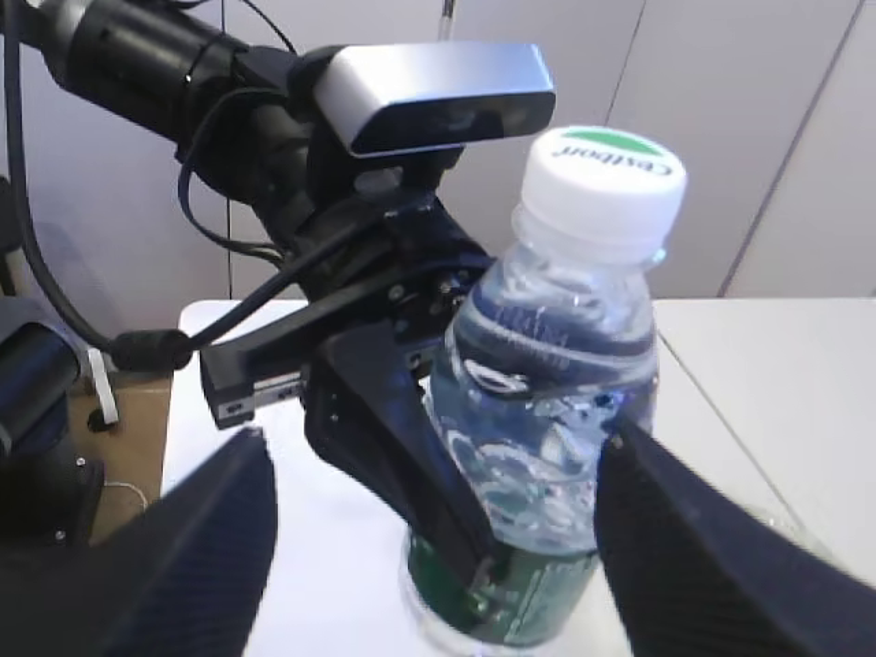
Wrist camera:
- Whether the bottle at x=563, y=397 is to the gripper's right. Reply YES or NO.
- YES.
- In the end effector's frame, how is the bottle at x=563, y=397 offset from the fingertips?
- Right: 1.5 inches, down: 1.1 inches, forward: 2.4 inches.
